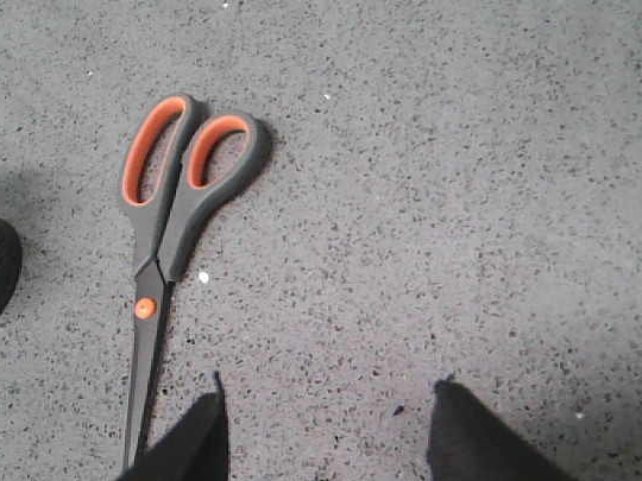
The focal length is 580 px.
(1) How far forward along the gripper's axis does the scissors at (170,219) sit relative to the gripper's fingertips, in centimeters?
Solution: about 17.9 centimeters
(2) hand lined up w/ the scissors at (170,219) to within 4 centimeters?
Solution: nope
